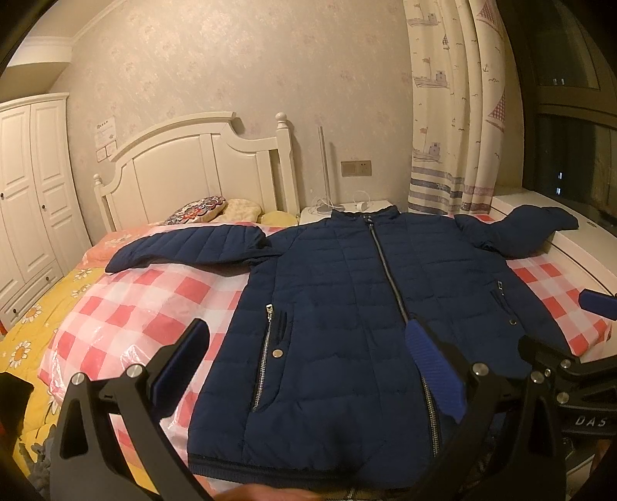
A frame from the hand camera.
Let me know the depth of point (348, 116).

That's 1146 mm.

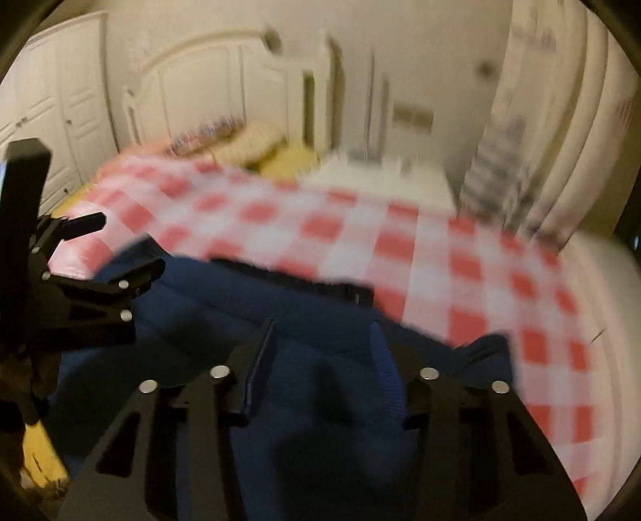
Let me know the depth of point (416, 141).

That's 930 mm.

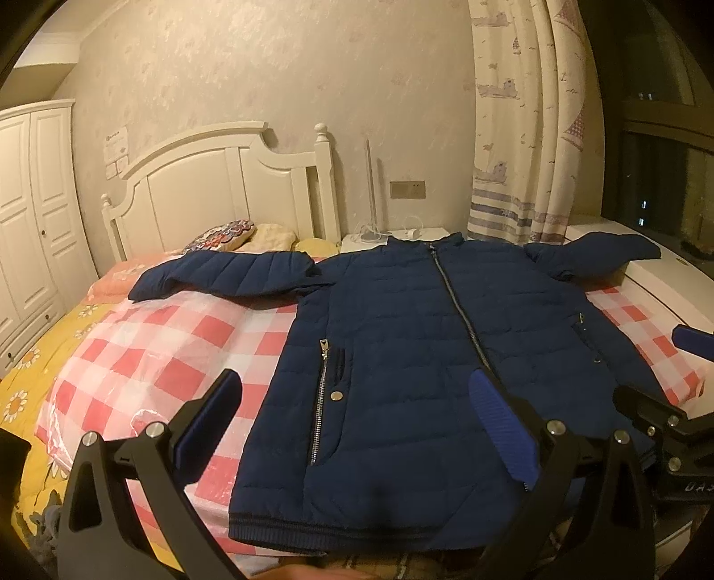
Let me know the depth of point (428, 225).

That's 1347 mm.

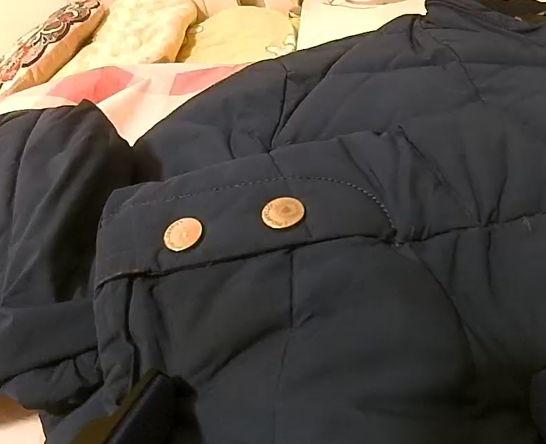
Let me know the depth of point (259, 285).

That's 119 mm.

